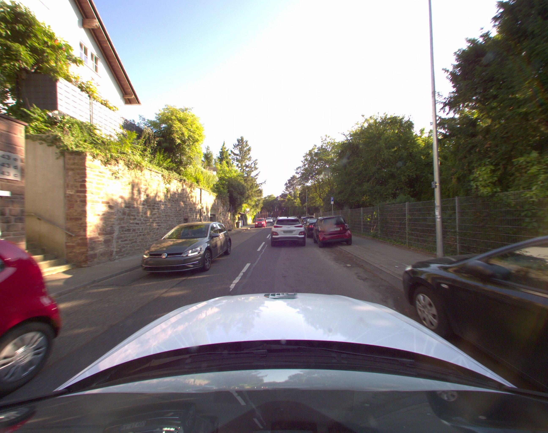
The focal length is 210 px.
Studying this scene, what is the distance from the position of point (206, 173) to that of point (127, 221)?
9.96 m

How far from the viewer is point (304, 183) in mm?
28858

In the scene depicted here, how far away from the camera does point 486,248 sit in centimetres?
197

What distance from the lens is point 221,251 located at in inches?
295

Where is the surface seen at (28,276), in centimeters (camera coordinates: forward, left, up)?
(205, 250, -60)

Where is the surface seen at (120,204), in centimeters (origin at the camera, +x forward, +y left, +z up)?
(780, 599, 40)

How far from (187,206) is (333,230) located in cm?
939

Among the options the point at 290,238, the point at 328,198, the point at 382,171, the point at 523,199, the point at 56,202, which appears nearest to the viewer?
the point at 523,199

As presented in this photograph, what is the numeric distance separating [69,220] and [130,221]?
6.15ft

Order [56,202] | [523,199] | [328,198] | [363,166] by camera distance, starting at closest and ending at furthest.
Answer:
[523,199]
[56,202]
[363,166]
[328,198]

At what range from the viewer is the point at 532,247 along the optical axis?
1713mm

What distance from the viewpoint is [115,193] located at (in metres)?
7.60

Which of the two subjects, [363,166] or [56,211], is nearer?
[56,211]

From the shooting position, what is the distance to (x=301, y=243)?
10688mm

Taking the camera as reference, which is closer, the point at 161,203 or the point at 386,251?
the point at 386,251

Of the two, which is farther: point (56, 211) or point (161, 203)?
point (161, 203)

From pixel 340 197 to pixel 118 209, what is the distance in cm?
1593

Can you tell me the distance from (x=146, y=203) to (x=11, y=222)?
4591 millimetres

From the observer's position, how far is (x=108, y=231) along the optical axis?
7368 millimetres

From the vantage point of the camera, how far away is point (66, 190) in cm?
660

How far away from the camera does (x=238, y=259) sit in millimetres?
7405

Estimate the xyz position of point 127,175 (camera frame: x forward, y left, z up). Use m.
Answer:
(8.13, 5.94, 1.56)

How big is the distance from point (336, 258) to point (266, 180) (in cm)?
4626
